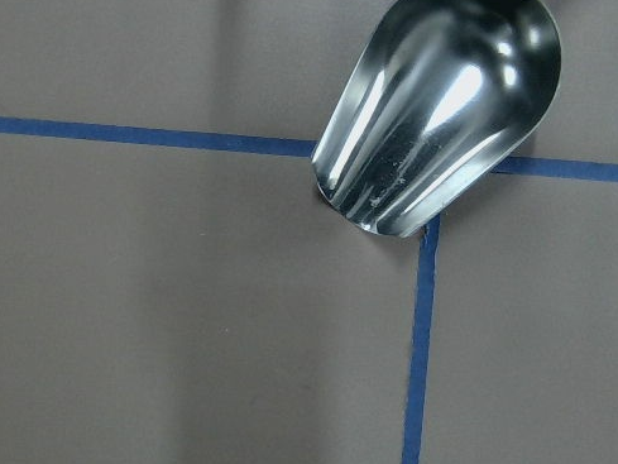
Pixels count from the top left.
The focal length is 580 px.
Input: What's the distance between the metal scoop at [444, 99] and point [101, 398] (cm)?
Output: 26.7 centimeters.
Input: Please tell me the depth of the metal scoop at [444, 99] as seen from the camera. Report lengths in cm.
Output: 31.5 centimeters.
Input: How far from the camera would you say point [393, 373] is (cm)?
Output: 34.2 centimeters.
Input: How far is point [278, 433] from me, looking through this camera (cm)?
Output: 34.8 centimeters.
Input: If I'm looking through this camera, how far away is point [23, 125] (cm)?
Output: 36.2 centimeters.
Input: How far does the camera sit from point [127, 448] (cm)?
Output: 35.6 centimeters.
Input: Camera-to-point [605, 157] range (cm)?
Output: 33.0 centimeters.
